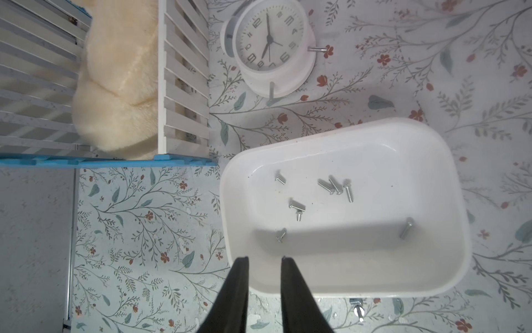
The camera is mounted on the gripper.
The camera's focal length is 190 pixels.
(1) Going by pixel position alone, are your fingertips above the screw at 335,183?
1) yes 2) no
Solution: 2)
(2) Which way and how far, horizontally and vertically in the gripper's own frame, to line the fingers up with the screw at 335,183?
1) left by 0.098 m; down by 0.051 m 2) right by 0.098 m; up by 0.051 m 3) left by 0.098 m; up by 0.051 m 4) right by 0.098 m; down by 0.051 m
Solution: 4)
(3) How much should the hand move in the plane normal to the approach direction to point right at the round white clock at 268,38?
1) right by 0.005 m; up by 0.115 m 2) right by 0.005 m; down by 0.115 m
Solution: 1)
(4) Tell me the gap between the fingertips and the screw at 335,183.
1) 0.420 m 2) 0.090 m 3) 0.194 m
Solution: 3)
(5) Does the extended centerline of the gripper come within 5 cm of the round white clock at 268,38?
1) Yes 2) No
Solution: 2)
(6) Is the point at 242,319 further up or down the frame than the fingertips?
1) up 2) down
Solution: 2)
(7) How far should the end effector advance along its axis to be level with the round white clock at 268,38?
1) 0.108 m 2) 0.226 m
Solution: 2)
